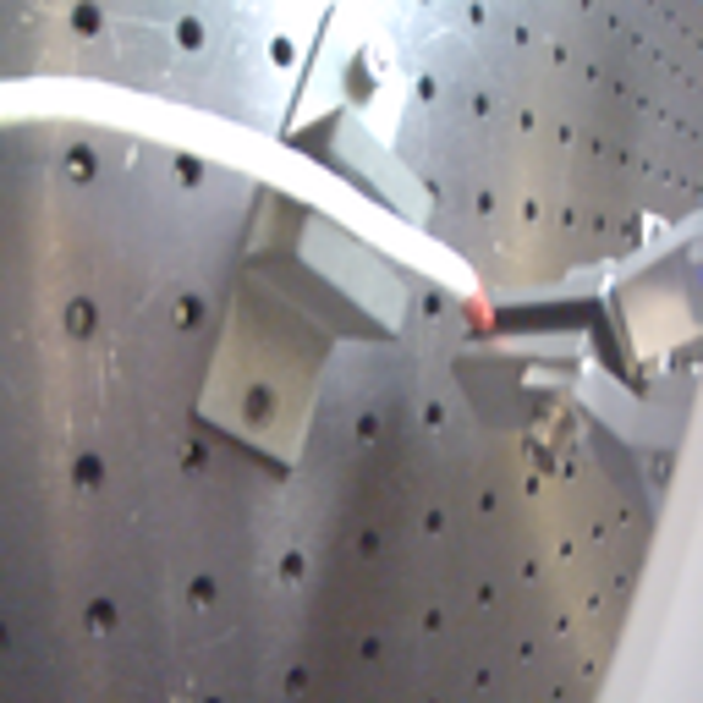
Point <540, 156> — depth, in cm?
20.1 centimetres.
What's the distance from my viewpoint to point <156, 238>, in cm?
12.0 centimetres.
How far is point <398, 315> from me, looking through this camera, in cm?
12.4 centimetres.
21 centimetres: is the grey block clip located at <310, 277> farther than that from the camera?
Nope.
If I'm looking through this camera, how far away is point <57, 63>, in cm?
10.5 centimetres.
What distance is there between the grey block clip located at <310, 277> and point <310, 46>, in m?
0.055 metres.
